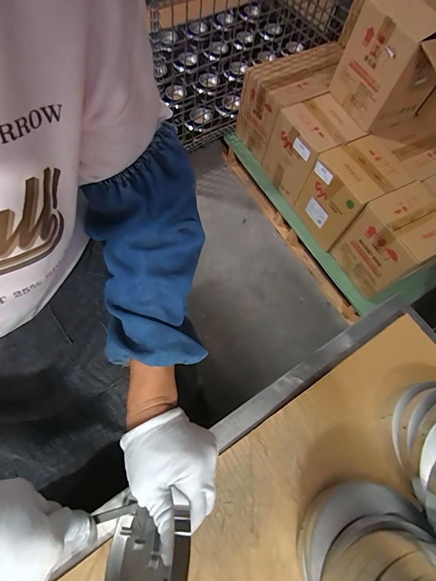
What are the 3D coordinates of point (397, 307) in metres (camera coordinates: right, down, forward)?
(0.265, 0.025, 0.482)

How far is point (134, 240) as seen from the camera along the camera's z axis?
317 millimetres

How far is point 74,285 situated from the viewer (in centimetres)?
37.1

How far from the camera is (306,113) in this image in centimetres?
106.7

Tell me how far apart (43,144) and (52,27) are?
57mm

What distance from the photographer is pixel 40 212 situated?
0.206 m

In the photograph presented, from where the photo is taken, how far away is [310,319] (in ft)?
3.856

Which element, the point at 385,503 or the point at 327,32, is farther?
the point at 327,32

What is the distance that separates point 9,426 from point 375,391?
1.453ft

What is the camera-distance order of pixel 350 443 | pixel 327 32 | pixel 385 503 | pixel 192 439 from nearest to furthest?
pixel 192 439 → pixel 385 503 → pixel 350 443 → pixel 327 32

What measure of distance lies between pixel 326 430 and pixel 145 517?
0.712 ft

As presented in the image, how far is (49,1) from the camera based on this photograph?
0.503ft

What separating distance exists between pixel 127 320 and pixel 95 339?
95 mm

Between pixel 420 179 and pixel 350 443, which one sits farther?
pixel 420 179

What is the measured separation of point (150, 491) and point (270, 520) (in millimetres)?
156

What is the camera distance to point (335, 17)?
1.306 meters

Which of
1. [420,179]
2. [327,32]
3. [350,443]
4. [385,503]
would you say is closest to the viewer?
[385,503]

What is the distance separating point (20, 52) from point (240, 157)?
1.271 metres

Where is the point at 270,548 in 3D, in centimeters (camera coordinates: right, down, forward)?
(5.3, 26.3, 33.3)

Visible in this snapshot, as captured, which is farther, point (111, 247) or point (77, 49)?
point (111, 247)

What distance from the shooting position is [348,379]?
412 millimetres

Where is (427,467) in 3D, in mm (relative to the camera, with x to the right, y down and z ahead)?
(207, 175, 322)

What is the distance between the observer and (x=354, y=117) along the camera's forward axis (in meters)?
1.062
